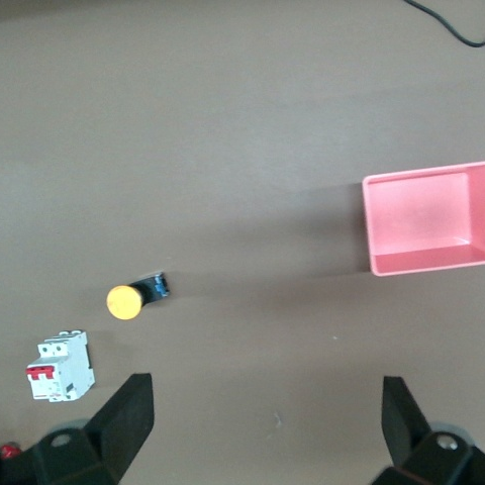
**lateral/vertical alignment correction for the pink bin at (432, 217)
Report lengths in m.**
Shift 0.181m right and 0.055m up.

**distance from fingertips to the yellow button? Report lengths in m.**
0.321m, roughly.

**How far ahead along the tool axis is the pink bin from the TCP? Report lengths in m.**
Still 0.326m.

